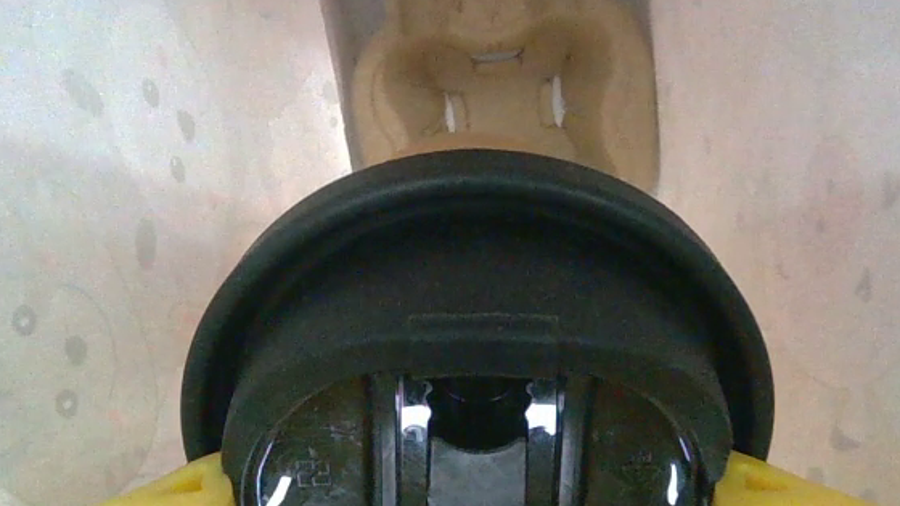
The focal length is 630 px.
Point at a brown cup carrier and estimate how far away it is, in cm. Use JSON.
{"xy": [502, 50], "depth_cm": 23.1}
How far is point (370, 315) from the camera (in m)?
0.071
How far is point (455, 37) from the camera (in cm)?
21.4
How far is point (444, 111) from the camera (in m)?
0.254
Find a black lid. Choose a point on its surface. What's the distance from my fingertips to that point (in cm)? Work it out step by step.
Where the fingertips would meet: pixel (469, 493), depth ≈ 9.3 cm
Black lid: pixel (479, 376), depth ≈ 6.8 cm
Forward = object depth - fingertip depth = 6.8 - 9.3 = -2.5 cm
Right of the fingertips ≈ 0.1 cm
Down from the fingertips ≈ -2.2 cm
Distance = sqrt(forward^2 + right^2 + down^2) = sqrt((-2.5)^2 + 0.1^2 + (-2.2)^2) = 3.3 cm
